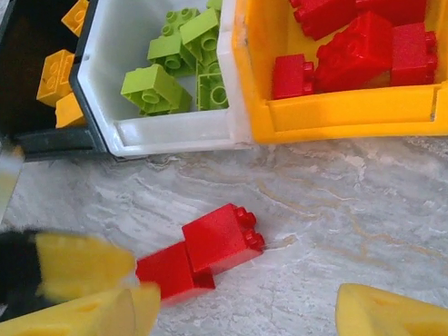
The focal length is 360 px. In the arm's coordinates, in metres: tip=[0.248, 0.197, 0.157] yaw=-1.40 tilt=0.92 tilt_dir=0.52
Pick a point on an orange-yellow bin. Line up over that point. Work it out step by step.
Orange-yellow bin: pixel (348, 114)
Spot straight below the gripper: (333, 310)
Error right in the picture ≈ 0.029 m
Error up in the picture ≈ 0.105 m
Picture right, in the arm's axes = (cos(yaw), sin(yaw)) = (cos(-1.40), sin(-1.40)) = (0.170, -0.985)
Picture up, in the arm's axes = (-sin(yaw), cos(yaw)) = (0.985, 0.170)
Move = error right × picture right + error up × picture up = 0.029 × (0.170, -0.985) + 0.105 × (0.985, 0.170) = (0.108, -0.011) m
Target = tip + move = (0.248, 0.197) + (0.108, -0.011) = (0.356, 0.186) m
Length of the move = √(0.108² + (-0.011)²) = 0.109 m
Lined up before moving (within 0.02 m)? 0.109 ≥ 0.02, so no
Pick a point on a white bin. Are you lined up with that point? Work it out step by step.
White bin: pixel (176, 137)
Spot straight below the gripper: (333, 310)
Error right in the picture ≈ -0.088 m
Error up in the picture ≈ 0.118 m
Picture right, in the arm's axes = (cos(yaw), sin(yaw)) = (cos(-1.40), sin(-1.40)) = (0.170, -0.985)
Picture up, in the arm's axes = (-sin(yaw), cos(yaw)) = (0.985, 0.170)
Move = error right × picture right + error up × picture up = -0.088 × (0.170, -0.985) + 0.118 × (0.985, 0.170) = (0.101, 0.107) m
Target = tip + move = (0.248, 0.197) + (0.101, 0.107) = (0.349, 0.304) m
Length of the move = √(0.101² + 0.107²) = 0.147 m
Lined up (within 0.02 m)? 0.147 ≥ 0.02, so no
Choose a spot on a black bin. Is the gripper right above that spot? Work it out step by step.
Black bin: pixel (31, 33)
Spot straight below the gripper: (333, 310)
Error right in the picture ≈ -0.245 m
Error up in the picture ≈ 0.256 m
Picture right, in the arm's axes = (cos(yaw), sin(yaw)) = (cos(-1.40), sin(-1.40)) = (0.170, -0.985)
Picture up, in the arm's axes = (-sin(yaw), cos(yaw)) = (0.985, 0.170)
Move = error right × picture right + error up × picture up = -0.245 × (0.170, -0.985) + 0.256 × (0.985, 0.170) = (0.211, 0.285) m
Target = tip + move = (0.248, 0.197) + (0.211, 0.285) = (0.459, 0.482) m
Length of the move = √(0.211² + 0.285²) = 0.355 m
Lined up (within 0.02 m)? 0.355 ≥ 0.02, so no
